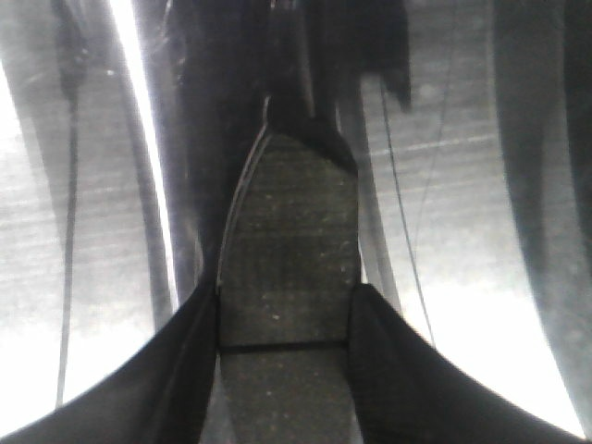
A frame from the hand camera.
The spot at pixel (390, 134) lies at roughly 125 millimetres from the camera.
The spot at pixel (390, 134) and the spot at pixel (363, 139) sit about 8 millimetres from each other.
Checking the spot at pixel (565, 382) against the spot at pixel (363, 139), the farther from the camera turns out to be the spot at pixel (565, 382).
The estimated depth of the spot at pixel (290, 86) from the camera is 120 millimetres.
